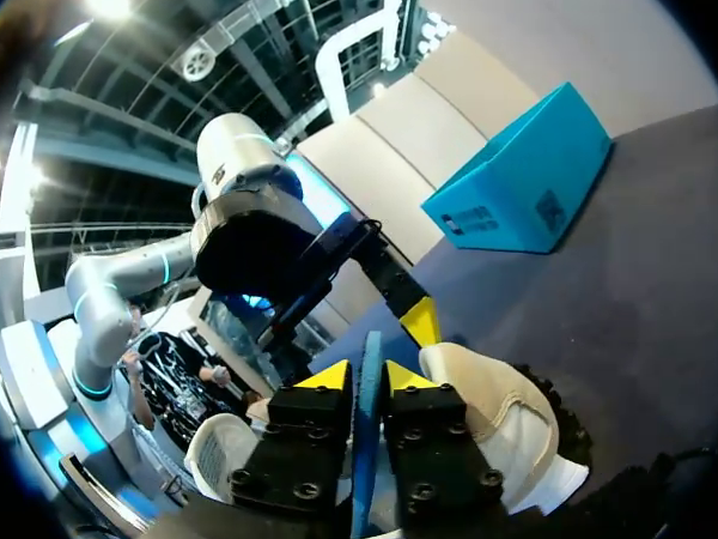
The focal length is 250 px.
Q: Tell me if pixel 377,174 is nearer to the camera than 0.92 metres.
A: No
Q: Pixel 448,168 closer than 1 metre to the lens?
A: No
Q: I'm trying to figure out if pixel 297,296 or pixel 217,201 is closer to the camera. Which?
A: Pixel 217,201
